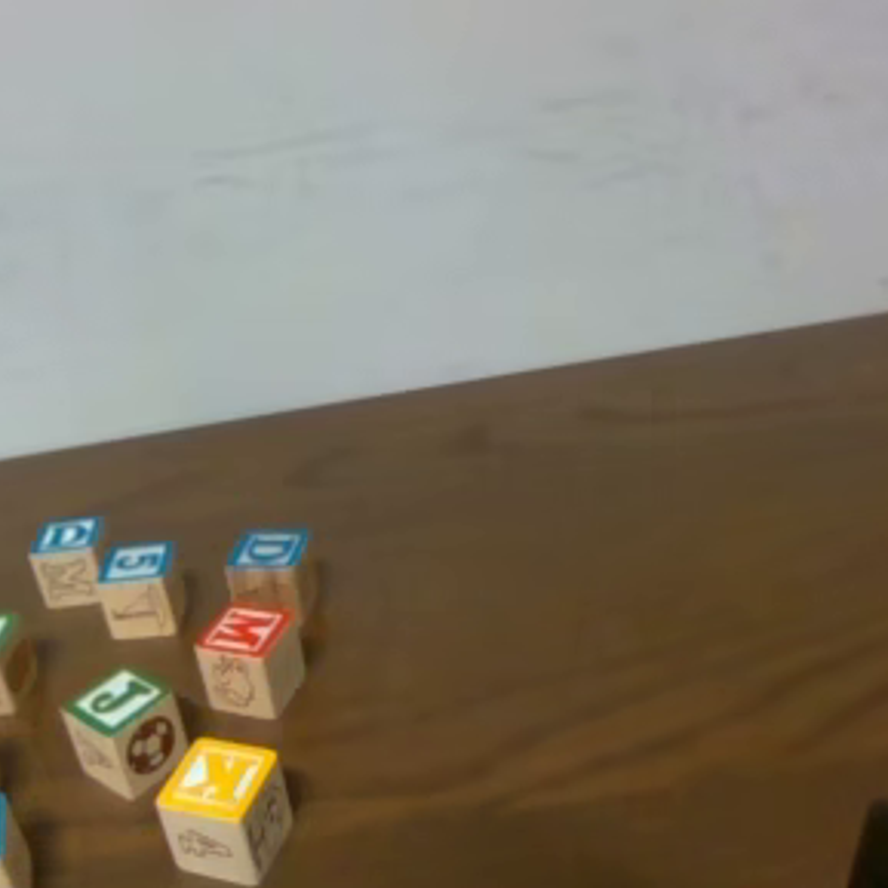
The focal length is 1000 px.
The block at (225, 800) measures 4.2 centimeters across.
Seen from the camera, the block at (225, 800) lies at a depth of 30.1 centimeters.
